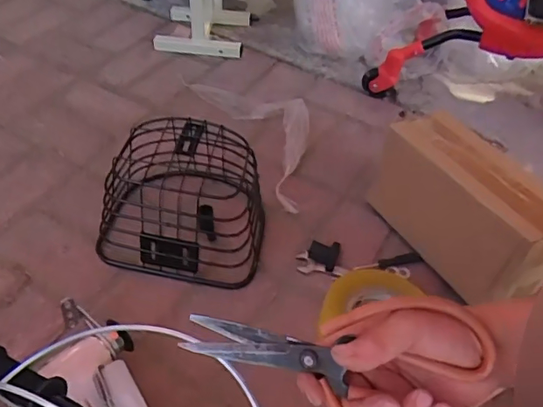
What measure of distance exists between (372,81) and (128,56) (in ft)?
1.637

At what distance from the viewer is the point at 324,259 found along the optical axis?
0.750 metres

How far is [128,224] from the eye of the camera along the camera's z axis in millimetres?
669

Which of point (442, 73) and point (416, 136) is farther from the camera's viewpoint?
point (442, 73)

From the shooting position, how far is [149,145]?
73.9cm

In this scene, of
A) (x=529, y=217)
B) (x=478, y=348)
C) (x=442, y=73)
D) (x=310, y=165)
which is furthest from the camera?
(x=442, y=73)

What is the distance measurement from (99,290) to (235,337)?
391 millimetres

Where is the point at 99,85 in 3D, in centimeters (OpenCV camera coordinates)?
(-33.8, -23.2, 95.8)

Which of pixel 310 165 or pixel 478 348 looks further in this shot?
pixel 310 165

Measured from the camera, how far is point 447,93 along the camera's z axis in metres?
1.026

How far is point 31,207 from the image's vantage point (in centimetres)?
76.1

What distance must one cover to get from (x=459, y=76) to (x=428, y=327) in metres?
0.842

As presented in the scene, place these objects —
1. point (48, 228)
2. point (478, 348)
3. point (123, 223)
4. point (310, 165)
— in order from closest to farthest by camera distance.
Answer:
1. point (478, 348)
2. point (123, 223)
3. point (48, 228)
4. point (310, 165)

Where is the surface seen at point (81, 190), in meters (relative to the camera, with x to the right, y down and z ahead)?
(-0.313, -0.021, 0.809)

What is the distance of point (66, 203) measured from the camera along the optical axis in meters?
0.786

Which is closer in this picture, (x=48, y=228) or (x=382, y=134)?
(x=48, y=228)

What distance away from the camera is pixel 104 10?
3.520 feet

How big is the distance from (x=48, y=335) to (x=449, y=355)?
518 mm

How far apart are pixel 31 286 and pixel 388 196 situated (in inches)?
21.58

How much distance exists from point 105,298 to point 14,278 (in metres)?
0.135

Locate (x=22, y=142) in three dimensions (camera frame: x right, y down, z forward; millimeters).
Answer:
(-435, -106, 849)

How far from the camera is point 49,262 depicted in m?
0.708

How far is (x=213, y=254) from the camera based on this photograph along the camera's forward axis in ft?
2.249
